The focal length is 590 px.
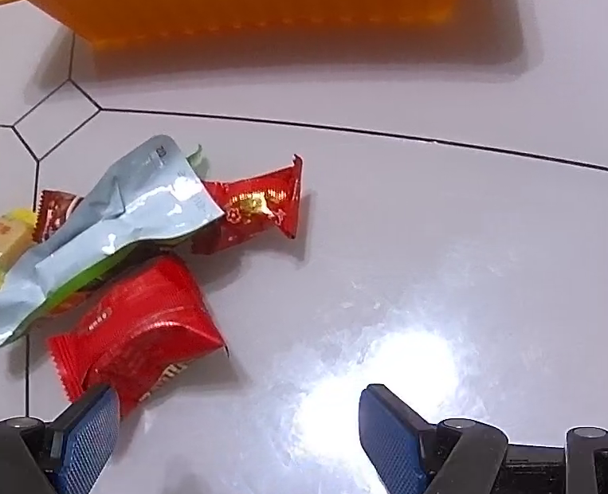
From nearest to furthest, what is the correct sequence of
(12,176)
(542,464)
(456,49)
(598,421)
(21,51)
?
(542,464) < (598,421) < (456,49) < (12,176) < (21,51)

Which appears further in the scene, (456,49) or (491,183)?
(456,49)

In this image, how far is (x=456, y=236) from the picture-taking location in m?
0.225

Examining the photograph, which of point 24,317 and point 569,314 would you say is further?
point 24,317

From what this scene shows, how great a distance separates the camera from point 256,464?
0.197 meters

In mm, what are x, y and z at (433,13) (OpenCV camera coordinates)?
(67, -117, 279)

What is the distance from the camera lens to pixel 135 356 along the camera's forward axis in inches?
7.78

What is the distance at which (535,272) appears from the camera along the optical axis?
0.211m

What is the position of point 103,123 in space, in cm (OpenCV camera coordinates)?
(-10.5, -6.6, 30.0)

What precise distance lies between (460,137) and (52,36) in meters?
0.277

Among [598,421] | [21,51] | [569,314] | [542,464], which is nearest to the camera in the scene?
[542,464]

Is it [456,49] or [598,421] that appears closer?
[598,421]

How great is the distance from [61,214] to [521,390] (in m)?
0.200

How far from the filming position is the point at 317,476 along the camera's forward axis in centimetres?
19.1

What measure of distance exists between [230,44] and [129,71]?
0.198 ft

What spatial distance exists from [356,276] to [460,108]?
0.305 ft

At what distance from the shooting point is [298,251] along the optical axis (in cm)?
23.6

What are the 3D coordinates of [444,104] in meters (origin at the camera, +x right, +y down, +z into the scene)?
(0.064, -0.063, 0.258)

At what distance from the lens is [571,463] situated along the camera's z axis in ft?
0.259

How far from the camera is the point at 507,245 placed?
0.718 feet

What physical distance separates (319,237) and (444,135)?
0.234ft

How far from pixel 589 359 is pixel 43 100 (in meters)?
0.315

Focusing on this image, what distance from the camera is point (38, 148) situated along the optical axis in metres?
0.302
